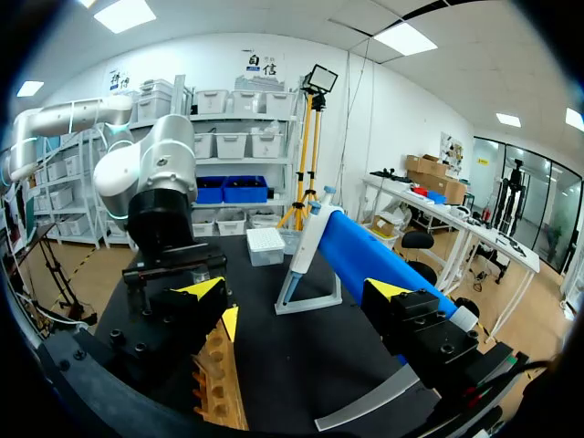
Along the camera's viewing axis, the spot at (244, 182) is 207 cm out.
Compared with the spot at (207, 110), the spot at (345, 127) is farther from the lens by 95 cm.
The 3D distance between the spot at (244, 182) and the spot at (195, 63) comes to 168 cm.
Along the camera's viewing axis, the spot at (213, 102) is 140 cm out.
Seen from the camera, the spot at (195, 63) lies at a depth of 154 cm.
